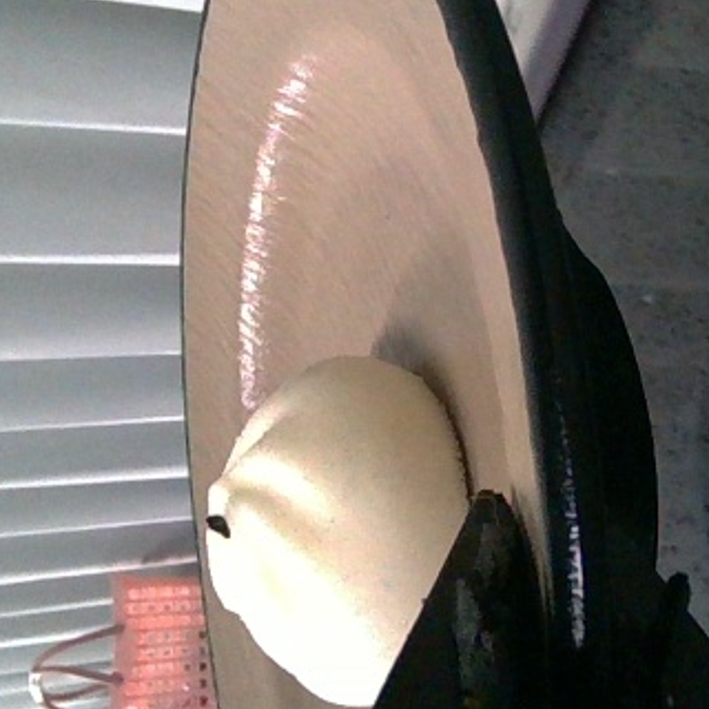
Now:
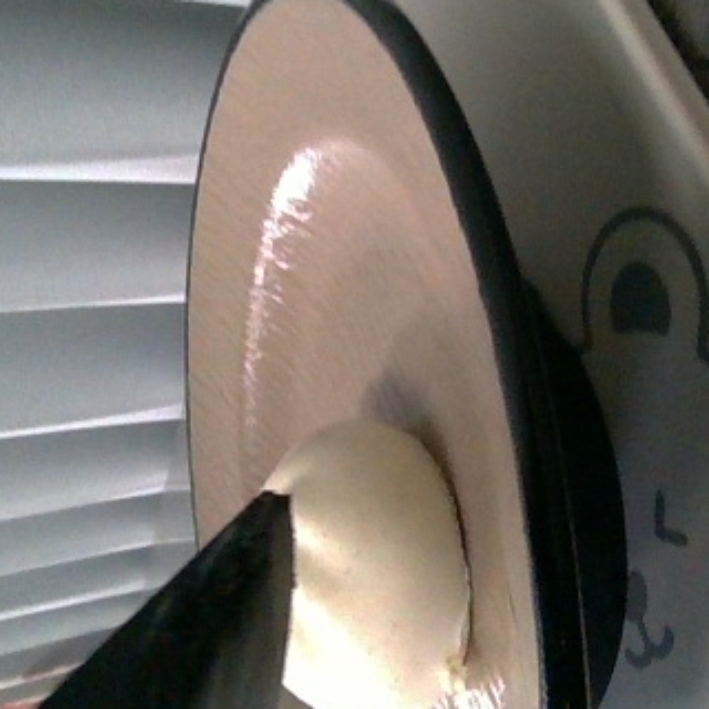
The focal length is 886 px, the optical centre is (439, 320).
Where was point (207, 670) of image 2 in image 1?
on the gripper
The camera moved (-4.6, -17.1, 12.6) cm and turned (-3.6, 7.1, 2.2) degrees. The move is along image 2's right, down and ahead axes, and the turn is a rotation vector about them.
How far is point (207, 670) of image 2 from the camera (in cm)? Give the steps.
Match in image 1: it moves with the camera, so can't triangulate
Depth by eye ≈ 8.1 cm
